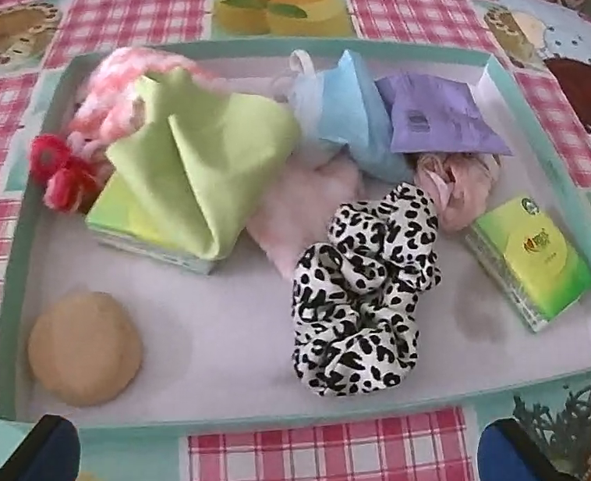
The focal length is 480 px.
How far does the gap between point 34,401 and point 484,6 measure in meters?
0.471

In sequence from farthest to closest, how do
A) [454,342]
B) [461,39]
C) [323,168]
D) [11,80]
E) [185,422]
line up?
[461,39]
[11,80]
[323,168]
[454,342]
[185,422]

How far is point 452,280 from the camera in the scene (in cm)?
22.7

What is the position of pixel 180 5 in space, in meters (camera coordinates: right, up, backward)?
(-0.091, 0.195, -0.352)

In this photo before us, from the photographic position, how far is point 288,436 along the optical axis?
0.600 feet

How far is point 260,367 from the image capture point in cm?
19.6

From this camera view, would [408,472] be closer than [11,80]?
Yes

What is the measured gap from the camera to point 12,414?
0.517ft

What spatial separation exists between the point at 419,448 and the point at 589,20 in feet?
1.676

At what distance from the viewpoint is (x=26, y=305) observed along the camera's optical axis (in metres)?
0.190

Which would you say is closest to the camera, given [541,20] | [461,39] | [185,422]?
[185,422]

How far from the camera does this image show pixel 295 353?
18.8 cm

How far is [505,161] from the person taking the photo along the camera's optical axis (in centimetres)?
27.7

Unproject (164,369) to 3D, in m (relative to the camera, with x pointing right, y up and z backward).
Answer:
(-0.055, -0.054, -0.192)

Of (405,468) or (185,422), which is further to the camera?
(405,468)

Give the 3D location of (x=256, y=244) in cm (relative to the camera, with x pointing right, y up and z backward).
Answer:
(-1.9, -0.2, -22.8)

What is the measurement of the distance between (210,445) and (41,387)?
7.7 centimetres

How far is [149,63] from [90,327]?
14.2 centimetres

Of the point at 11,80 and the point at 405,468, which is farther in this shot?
the point at 11,80

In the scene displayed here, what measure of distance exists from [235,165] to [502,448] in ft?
0.464

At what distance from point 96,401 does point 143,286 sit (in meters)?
0.058

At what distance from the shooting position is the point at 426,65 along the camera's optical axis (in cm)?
30.5

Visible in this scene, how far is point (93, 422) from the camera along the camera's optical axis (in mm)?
176
